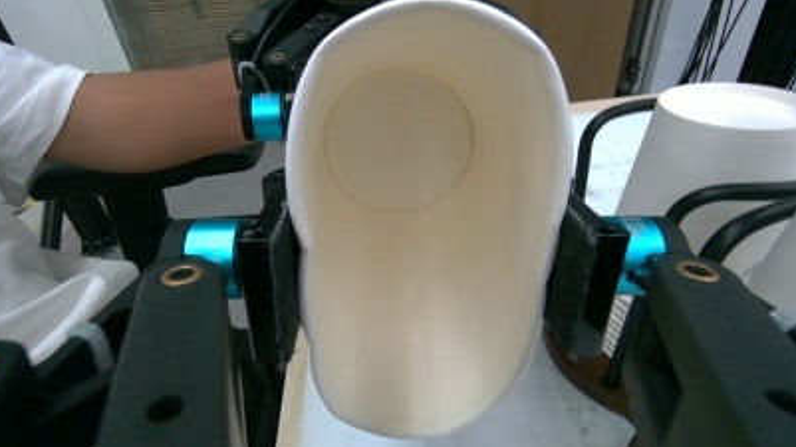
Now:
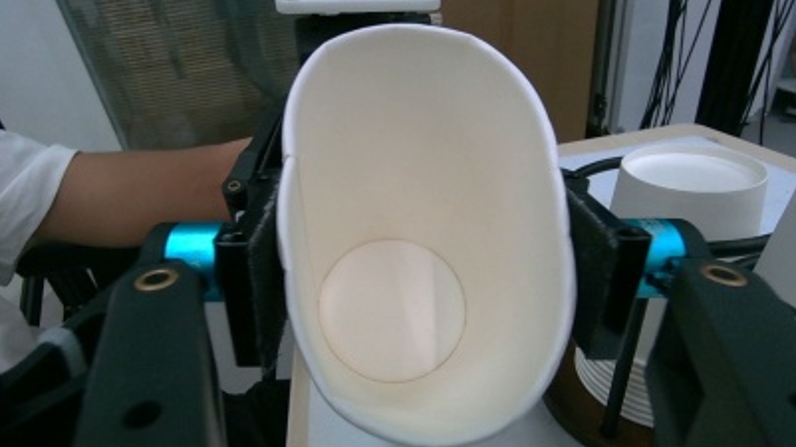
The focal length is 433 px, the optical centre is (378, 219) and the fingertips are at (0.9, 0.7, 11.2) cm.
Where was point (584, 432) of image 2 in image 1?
[587, 381]
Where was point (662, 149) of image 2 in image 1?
[705, 89]
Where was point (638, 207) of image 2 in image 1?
[672, 147]
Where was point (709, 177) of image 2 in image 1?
[758, 116]
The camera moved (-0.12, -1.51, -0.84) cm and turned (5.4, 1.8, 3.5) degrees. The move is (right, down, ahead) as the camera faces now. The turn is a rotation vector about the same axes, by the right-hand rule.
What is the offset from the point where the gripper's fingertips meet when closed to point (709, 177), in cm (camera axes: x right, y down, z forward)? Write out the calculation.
Match in image 1: (758, 116)
Lens distortion: small
Without the rotation = (758, 116) rotated by (-5.4, -1.8, -3.5) degrees = (722, 139)
Disparity in y = 139 - 177 = -38 px
Pixels from centre = 139 - 219 = -80 px
Depth = (focal length · move down - pixels from centre · move ahead) / disparity = (433 · (-1.51) - (-80) · (-0.84)) / (-38) = (-653.83 - 67.2) / (-38) = -721.03 / (-38) = 19.0 cm
Right of the camera ≈ 14.7 cm
Down from the camera ≈ -1.9 cm
Offset = (right, down, depth) - fingertips = (14.7, -1.9, 19.0) - (0.9, 0.7, 11.2) = (13.8, -2.6, 7.8) cm
Between the fingers? no
